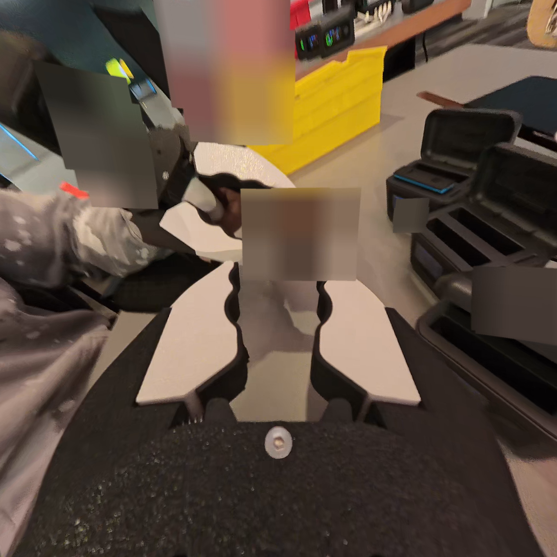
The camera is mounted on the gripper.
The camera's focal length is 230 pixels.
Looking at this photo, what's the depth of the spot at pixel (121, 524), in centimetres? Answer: 3.9 centimetres
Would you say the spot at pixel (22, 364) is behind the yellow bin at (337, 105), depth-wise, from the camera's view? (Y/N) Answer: N
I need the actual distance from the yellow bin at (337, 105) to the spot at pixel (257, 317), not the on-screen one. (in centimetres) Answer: 37.5 centimetres
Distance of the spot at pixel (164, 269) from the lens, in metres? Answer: 0.350 metres
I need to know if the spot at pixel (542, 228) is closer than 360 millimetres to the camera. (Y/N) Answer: Y
